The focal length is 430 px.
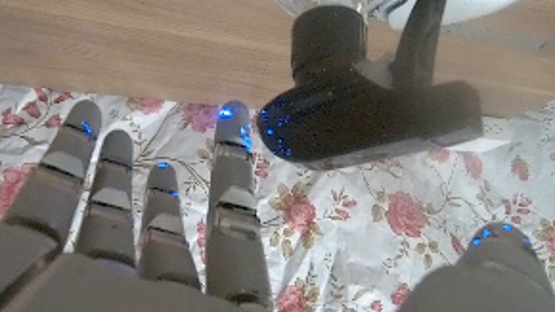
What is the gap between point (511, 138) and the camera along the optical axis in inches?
36.01

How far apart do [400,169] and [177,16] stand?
50.0 centimetres

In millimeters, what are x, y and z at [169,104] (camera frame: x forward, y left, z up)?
(650, 168, 73)

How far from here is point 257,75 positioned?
61.1cm

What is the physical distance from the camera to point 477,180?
0.908 meters

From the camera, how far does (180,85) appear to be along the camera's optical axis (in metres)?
0.609

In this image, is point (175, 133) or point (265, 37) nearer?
point (265, 37)

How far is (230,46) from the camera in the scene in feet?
1.749

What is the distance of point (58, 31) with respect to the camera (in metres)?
0.458

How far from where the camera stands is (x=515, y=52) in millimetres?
648

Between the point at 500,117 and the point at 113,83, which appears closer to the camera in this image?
the point at 113,83

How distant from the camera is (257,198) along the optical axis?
2.135ft

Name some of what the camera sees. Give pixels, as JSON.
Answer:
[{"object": "sprayer", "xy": [353, 111]}]

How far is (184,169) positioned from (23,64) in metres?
0.243

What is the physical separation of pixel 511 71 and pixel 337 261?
0.380 metres

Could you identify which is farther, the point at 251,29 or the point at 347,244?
the point at 347,244

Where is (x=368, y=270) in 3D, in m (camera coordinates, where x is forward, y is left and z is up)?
(0.673, -0.138, -0.166)

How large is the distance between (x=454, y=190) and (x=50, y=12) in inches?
29.40
